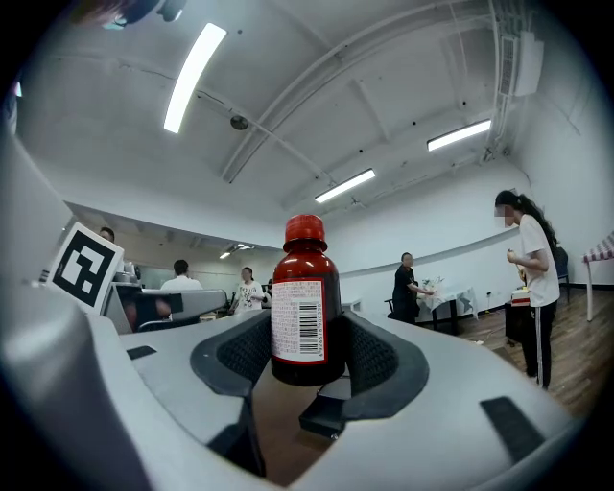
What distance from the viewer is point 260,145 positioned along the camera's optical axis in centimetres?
219.5

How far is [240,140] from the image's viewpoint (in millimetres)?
2201

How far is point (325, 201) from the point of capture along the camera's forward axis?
3.997 metres

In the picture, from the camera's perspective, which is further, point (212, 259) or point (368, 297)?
point (212, 259)

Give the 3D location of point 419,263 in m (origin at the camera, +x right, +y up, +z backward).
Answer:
(2.522, -0.493, -2.821)

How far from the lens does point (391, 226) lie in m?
3.333

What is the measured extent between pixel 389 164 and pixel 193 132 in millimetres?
3952

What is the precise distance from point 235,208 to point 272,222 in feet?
3.329

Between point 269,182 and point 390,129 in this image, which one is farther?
point 269,182

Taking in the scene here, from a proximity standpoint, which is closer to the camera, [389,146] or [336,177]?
[389,146]

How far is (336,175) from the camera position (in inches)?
124.85

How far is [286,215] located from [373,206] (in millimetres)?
2441

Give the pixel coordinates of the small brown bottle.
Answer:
[305, 308]

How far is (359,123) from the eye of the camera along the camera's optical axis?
6.637 ft

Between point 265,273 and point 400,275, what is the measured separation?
20.305ft

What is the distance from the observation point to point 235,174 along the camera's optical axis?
2.735 metres

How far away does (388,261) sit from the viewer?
3.304 meters

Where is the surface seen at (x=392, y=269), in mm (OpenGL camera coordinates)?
(2051, -692, -3224)
